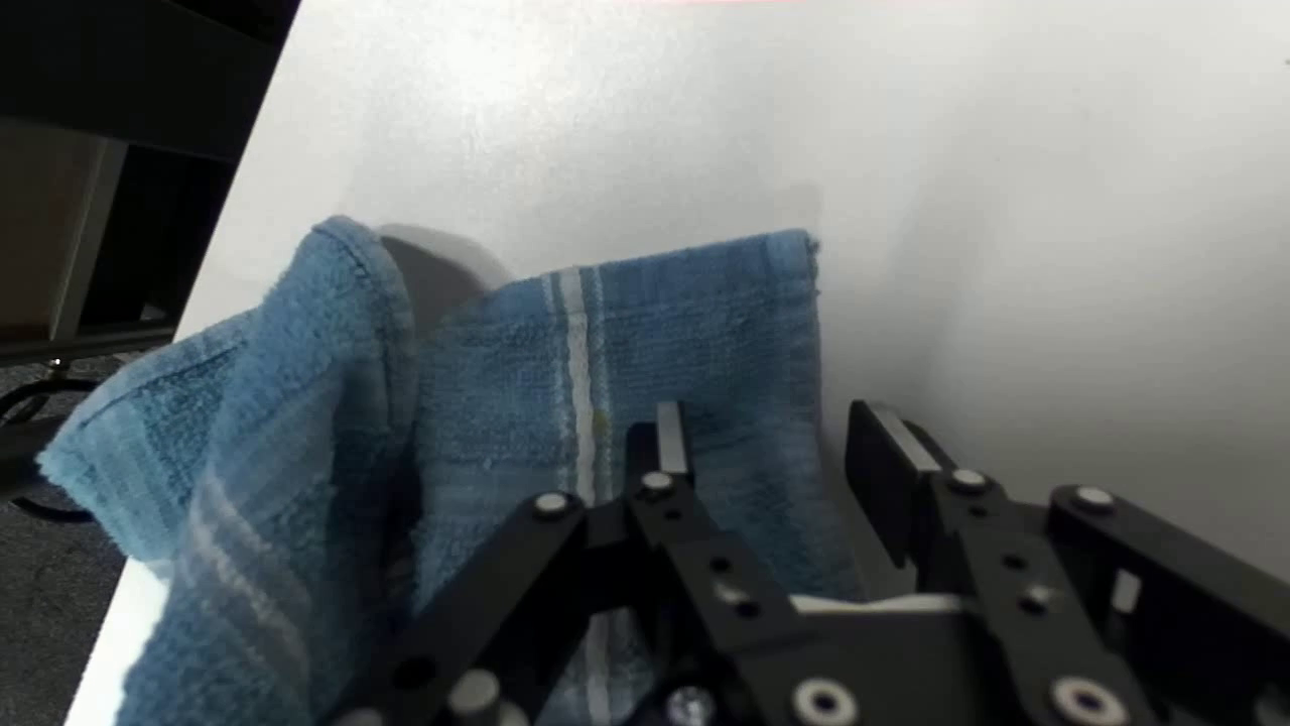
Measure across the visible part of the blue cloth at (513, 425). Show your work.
True size ≈ 18.8 cm
Edge pixels: (102, 522), (817, 354)
Apparent size = √((817 − 102)² + (522 − 354)²) = 734 px
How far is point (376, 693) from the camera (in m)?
0.08
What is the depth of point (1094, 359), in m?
0.16
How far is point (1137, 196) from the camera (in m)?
0.15
